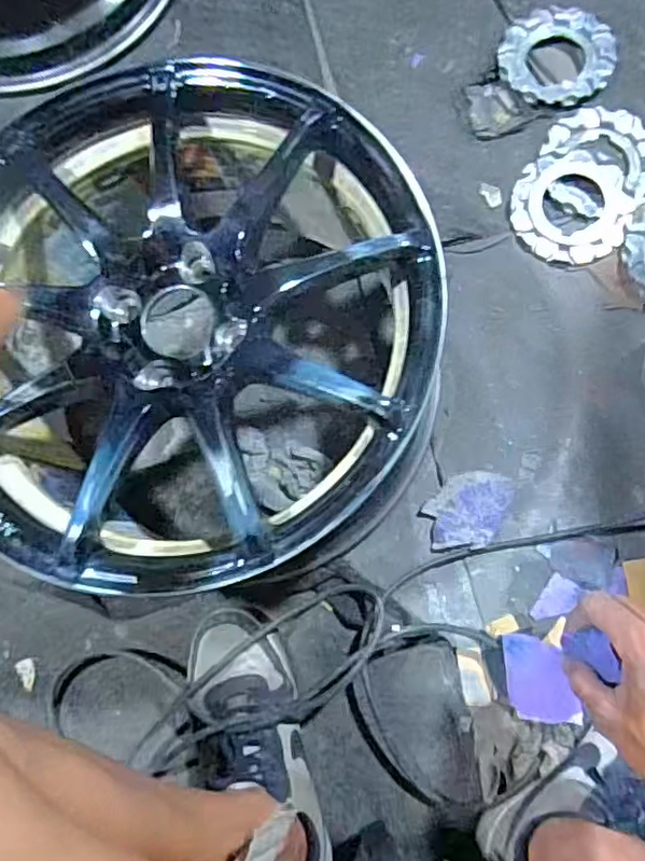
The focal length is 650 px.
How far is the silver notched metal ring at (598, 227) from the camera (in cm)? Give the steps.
Opposite edges: (508, 205), (637, 205)
Actual size ≈ 14.6 cm
Size in the image = 637 - 508 = 129 px
Distance from the camera = focal length · actual size / size in the image = 650 · 14.6 / 129 = 73.6 cm
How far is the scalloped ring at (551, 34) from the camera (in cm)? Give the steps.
Opposite edges: (496, 56), (618, 56)
Actual size ≈ 14.5 cm
Size in the image = 618 - 496 = 122 px
Distance from the camera = focal length · actual size / size in the image = 650 · 14.5 / 122 = 77.3 cm
